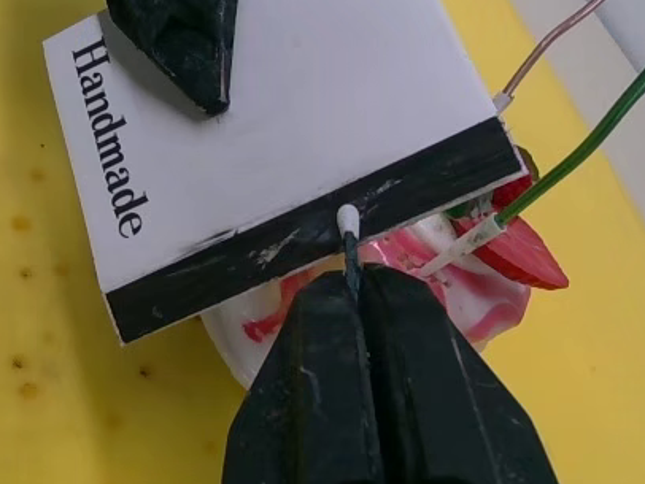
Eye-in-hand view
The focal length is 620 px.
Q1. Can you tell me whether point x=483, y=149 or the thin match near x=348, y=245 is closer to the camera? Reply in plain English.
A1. Of point x=483, y=149 and the thin match near x=348, y=245, the shallower in depth is the thin match near x=348, y=245.

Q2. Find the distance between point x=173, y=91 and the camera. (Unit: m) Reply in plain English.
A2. From the viewpoint of this photo, point x=173, y=91 is 0.138 m away.

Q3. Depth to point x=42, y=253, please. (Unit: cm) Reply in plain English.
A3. From the viewpoint of this photo, point x=42, y=253 is 18.8 cm away.

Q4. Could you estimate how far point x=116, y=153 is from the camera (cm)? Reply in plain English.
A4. Point x=116, y=153 has a depth from the camera of 13.9 cm.

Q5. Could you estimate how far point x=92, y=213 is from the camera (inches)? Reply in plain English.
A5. The z-distance from the camera to point x=92, y=213 is 5.4 in.

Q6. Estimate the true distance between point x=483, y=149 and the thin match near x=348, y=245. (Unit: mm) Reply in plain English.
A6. As the crow flies, point x=483, y=149 to the thin match near x=348, y=245 is 40 mm.

